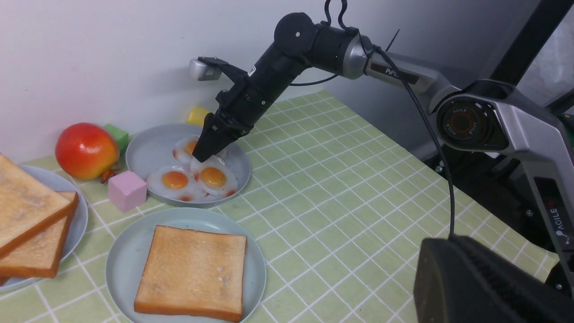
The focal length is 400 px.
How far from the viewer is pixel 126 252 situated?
51.3 centimetres

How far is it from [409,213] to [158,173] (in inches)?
18.19

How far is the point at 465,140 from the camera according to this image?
17.06 inches

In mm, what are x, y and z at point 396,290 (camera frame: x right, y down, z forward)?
(159, 186, 608)

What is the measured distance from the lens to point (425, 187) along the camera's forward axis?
866 mm

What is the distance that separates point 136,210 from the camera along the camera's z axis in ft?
1.873

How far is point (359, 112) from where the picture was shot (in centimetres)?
126.2

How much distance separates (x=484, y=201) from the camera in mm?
976

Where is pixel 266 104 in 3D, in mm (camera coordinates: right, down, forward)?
(-34, -90, 583)

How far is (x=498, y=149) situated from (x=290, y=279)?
1.021 ft

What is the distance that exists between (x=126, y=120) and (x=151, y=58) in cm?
11.2

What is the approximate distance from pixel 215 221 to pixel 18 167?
0.252 m

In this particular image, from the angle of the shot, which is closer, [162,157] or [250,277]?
[250,277]

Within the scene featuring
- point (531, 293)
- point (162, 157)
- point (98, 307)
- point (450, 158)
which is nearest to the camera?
point (531, 293)

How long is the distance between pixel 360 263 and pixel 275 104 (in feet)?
1.531

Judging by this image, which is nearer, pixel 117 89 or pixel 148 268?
pixel 148 268

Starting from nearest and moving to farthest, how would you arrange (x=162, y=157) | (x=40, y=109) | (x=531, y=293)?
(x=531, y=293) → (x=40, y=109) → (x=162, y=157)

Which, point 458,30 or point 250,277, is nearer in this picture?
point 250,277

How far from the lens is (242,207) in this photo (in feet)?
2.128

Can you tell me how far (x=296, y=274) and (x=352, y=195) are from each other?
0.797 ft

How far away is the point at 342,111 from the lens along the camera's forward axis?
1.035 m

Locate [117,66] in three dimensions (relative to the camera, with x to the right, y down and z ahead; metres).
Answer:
(-0.250, -0.145, 0.589)

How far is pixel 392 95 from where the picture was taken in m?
1.335
